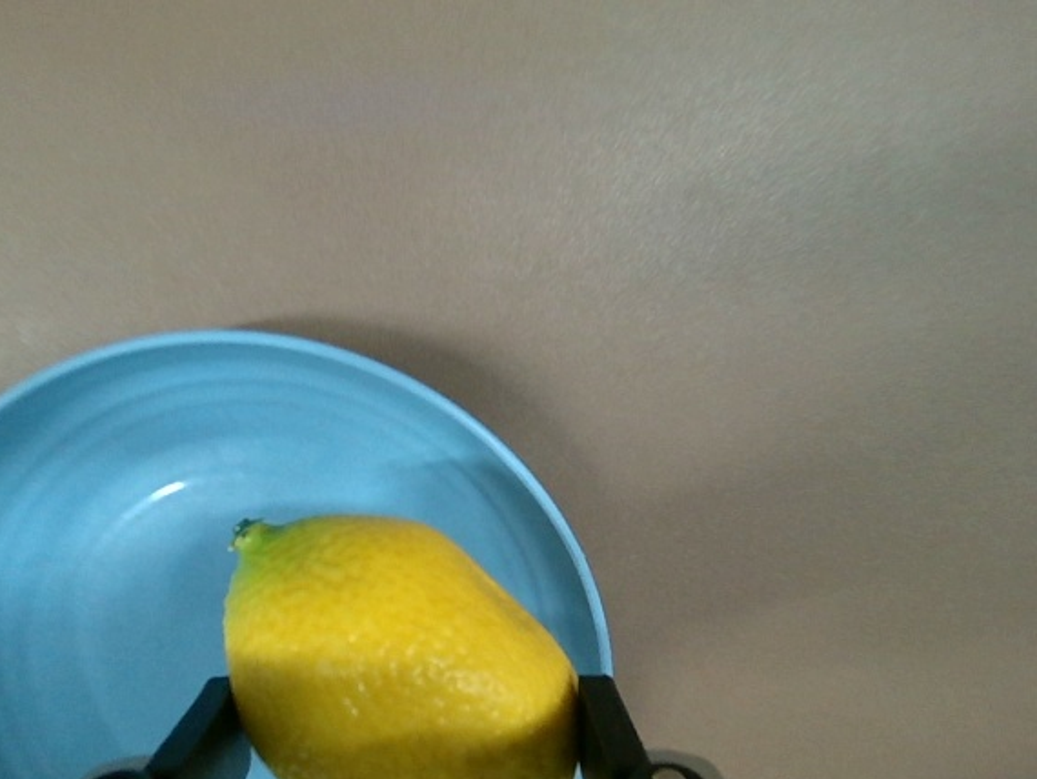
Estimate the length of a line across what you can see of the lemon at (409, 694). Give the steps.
Actual size ≈ 6.8 cm
Opposite edges: (233, 694), (577, 694)
Size in pixels = 577 - 233 = 344 px
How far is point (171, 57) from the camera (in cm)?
18.1
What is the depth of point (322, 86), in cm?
18.3
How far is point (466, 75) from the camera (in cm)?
18.3
